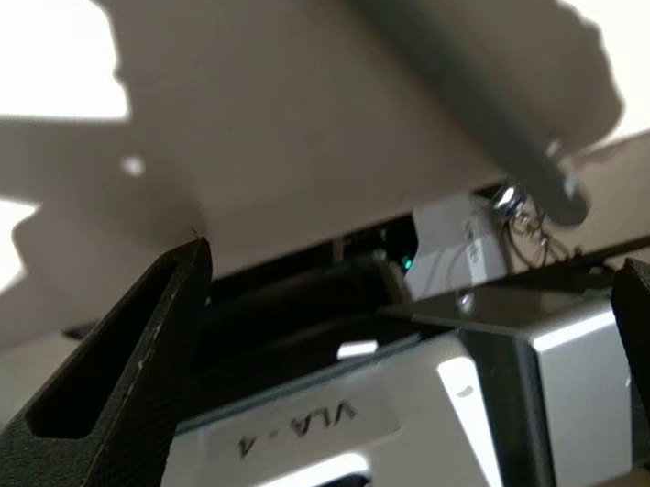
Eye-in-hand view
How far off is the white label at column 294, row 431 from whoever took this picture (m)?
About 0.30 metres from the camera.
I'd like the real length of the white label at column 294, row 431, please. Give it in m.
That's around 0.10 metres.
